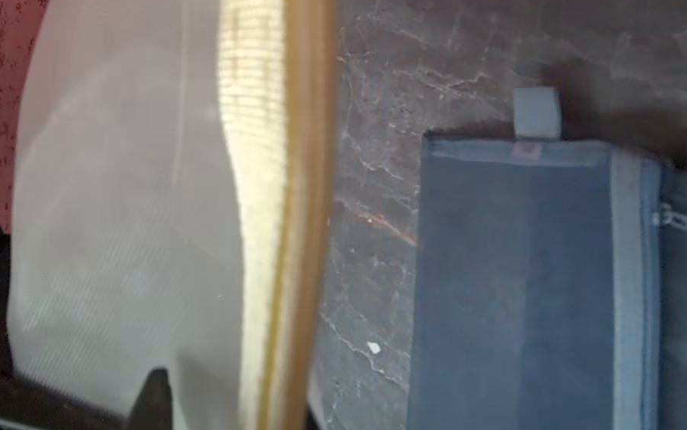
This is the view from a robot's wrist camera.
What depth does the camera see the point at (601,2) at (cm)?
about 25.0 cm
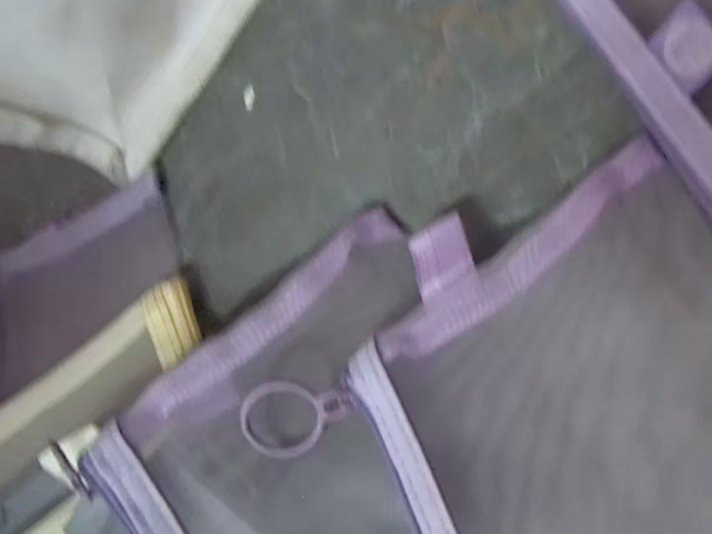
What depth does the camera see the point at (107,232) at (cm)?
about 36.1 cm
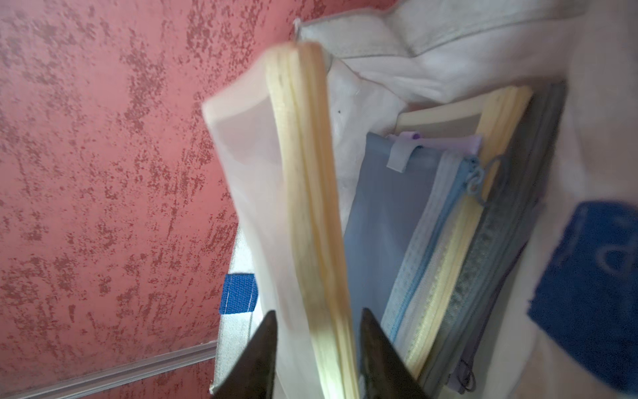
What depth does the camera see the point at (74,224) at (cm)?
about 24.7 cm
